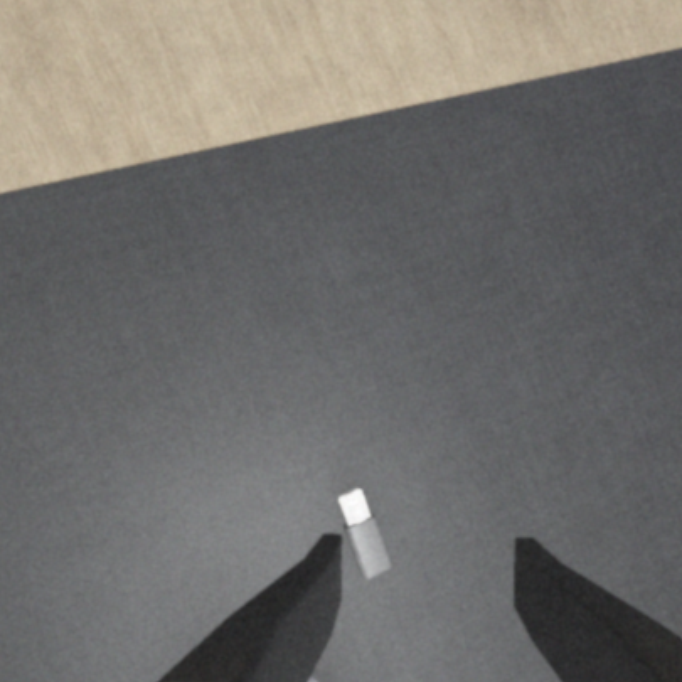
**how far forward must the claw go to be level with the plug
(in inches) Round it. Just the number.**
3

**What planar nudge makes the fingers point straight at the point at (165, 187) (inches)? Round it. Just the number. Count right and down as positive.**
-5, -6

**Estimate the straight-line distance from the gripper tips to the point at (452, 305). (in inches) Round it. Just the number.**
7

**distance gripper fingertips→the point at (526, 118) (inches)? Round it. Just the number.**
12

**Estimate how far the plug sits to the left or right of the gripper tips. (in inches) Round it. Just the number. Positive means right.**
-1

